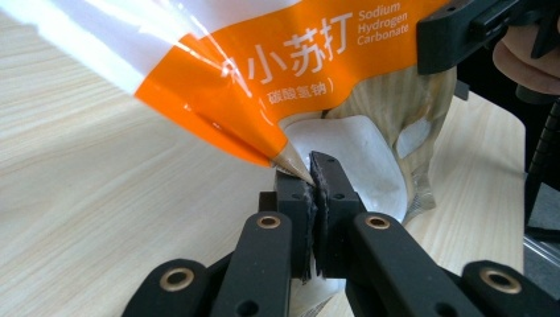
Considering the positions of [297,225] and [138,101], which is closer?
[297,225]

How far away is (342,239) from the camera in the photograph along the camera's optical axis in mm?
80

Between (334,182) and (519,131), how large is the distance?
0.356m

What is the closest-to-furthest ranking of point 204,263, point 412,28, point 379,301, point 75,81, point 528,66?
point 379,301 → point 412,28 → point 204,263 → point 528,66 → point 75,81

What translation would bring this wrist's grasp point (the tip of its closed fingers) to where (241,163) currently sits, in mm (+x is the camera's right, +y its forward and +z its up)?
(-36, 78, 5)

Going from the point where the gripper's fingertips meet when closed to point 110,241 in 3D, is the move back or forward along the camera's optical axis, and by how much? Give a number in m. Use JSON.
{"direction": "forward", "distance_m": 0.025}

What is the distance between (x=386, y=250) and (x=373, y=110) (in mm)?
77

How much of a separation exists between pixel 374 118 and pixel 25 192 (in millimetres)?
173

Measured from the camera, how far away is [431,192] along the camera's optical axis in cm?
21.2

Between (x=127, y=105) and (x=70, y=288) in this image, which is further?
(x=127, y=105)

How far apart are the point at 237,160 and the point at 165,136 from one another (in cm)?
5.0

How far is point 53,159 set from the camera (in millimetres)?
160

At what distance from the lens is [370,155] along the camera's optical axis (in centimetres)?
11.3

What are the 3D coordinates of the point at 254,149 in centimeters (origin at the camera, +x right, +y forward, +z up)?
(-0.7, 8.1, 0.2)

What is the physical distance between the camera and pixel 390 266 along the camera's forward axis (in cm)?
5.7

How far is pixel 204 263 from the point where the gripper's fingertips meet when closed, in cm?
7.2

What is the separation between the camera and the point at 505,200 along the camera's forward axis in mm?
237

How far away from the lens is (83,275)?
126 mm

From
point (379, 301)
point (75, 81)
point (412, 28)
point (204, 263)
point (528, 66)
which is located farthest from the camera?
point (75, 81)

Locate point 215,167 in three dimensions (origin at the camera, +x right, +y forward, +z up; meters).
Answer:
(-0.041, 0.185, -0.005)

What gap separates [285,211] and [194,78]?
4.2cm

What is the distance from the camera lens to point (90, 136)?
0.176 meters

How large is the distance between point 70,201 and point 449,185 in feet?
0.852

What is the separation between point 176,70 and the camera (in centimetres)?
6.3

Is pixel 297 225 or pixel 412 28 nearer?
pixel 297 225

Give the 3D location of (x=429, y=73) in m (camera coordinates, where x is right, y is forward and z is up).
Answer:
(0.062, 0.118, 0.035)

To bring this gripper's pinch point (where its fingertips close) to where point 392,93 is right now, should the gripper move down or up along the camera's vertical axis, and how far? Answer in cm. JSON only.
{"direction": "up", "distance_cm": 3.6}
